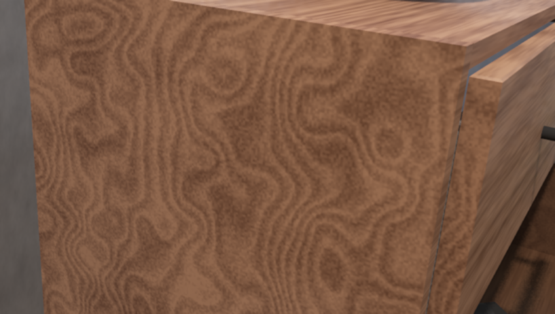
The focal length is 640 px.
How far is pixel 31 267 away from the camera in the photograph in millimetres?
865

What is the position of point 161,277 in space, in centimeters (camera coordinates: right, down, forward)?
(-5.9, 6.1, 32.4)

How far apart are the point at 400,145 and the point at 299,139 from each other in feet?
0.142

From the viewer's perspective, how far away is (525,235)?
0.674 meters

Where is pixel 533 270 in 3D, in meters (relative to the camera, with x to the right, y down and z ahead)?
(0.254, 0.113, 0.632)

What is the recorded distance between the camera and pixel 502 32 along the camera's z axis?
268 mm

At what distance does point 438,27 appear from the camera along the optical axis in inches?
10.26

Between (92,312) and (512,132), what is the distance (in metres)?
0.243

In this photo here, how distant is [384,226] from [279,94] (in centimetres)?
6.8

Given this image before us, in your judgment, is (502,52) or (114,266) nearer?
(114,266)

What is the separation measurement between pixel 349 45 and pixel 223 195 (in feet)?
0.306

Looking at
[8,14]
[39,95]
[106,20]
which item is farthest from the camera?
[8,14]

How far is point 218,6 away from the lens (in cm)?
26.8

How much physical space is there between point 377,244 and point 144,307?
5.66 inches

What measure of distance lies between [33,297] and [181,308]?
64.0 centimetres

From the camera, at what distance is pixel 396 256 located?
0.827 feet

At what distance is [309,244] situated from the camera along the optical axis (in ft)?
0.893

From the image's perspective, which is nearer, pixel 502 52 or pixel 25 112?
pixel 502 52

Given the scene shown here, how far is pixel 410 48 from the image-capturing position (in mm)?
227

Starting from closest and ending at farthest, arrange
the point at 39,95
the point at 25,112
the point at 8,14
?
the point at 39,95
the point at 8,14
the point at 25,112

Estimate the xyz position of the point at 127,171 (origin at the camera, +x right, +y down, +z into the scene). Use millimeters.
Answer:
(-74, 7, 316)

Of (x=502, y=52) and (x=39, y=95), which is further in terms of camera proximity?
(x=502, y=52)

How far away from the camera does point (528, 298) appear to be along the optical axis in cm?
58.2
